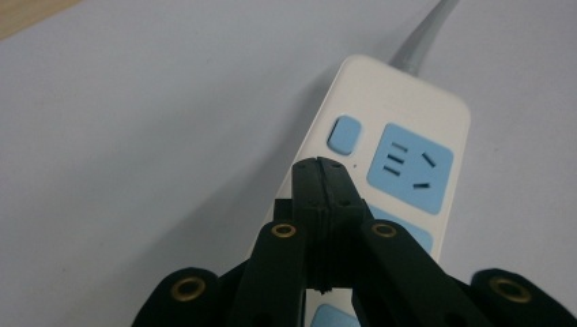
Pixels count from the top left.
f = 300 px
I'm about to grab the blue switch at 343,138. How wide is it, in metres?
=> Maybe 0.012 m.
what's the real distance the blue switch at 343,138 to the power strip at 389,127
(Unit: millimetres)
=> I'd say 24 mm.
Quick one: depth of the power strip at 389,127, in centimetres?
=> Its depth is about 13.7 cm.
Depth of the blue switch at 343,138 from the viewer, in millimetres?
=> About 131 mm from the camera.
